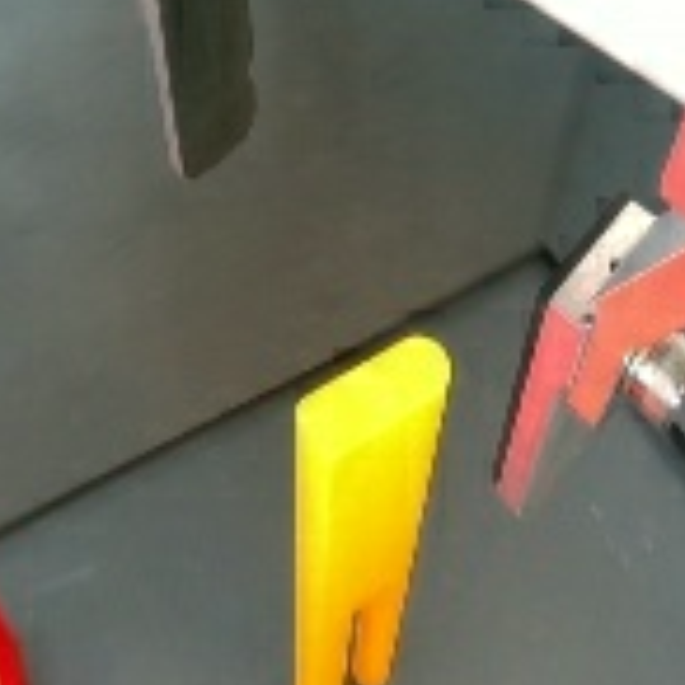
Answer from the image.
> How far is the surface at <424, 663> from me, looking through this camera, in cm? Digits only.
30.0
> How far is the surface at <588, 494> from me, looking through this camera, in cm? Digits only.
34.5
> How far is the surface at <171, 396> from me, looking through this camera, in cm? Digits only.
33.7
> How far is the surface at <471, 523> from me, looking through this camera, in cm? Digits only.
33.4
